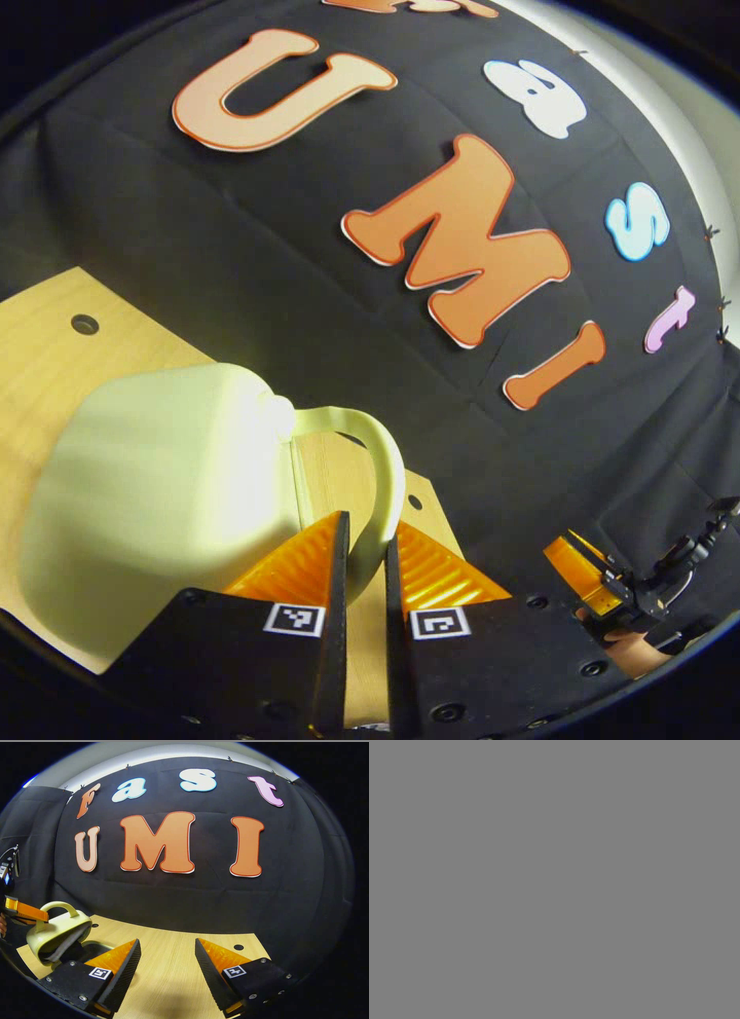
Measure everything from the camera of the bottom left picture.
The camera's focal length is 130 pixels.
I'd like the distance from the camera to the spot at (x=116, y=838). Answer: 57.0 centimetres.
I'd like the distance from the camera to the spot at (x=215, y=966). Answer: 8.5 centimetres.
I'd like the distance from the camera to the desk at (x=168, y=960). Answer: 44.0 centimetres.
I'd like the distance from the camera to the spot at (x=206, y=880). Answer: 56.6 centimetres.
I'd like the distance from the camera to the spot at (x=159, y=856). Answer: 55.9 centimetres.
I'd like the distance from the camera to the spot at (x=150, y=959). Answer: 43.3 centimetres.
